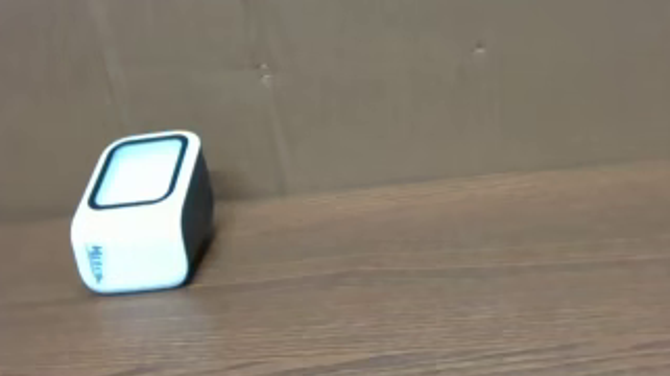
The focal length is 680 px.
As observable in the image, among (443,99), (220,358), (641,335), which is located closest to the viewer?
(641,335)

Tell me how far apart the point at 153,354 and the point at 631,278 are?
322mm

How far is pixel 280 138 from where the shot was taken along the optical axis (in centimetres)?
64.6

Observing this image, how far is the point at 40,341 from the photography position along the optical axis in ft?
1.62

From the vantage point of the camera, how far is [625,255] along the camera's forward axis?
46.2 centimetres

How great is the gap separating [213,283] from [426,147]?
0.23m

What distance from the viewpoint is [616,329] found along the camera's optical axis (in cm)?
39.3

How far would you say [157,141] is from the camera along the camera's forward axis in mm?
585

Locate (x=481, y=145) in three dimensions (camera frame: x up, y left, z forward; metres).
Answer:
(0.039, -0.134, 0.616)

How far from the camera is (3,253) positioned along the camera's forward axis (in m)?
0.65

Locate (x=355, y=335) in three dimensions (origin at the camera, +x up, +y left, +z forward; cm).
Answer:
(-9.5, -1.4, 43.4)

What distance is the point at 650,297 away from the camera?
41.5cm

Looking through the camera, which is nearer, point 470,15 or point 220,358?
point 220,358

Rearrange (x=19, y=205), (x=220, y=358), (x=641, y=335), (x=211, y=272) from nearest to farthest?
1. (x=641, y=335)
2. (x=220, y=358)
3. (x=211, y=272)
4. (x=19, y=205)

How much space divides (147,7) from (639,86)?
43.8 cm

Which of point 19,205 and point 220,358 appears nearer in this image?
point 220,358

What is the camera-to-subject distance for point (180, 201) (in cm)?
52.3

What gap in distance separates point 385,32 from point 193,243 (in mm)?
242

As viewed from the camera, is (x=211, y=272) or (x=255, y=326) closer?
(x=255, y=326)

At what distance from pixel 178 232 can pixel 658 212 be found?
367 mm

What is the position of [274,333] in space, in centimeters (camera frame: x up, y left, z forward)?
(-9.7, 4.0, 45.3)

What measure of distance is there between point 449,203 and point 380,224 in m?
0.07

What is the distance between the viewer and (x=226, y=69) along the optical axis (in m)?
0.63
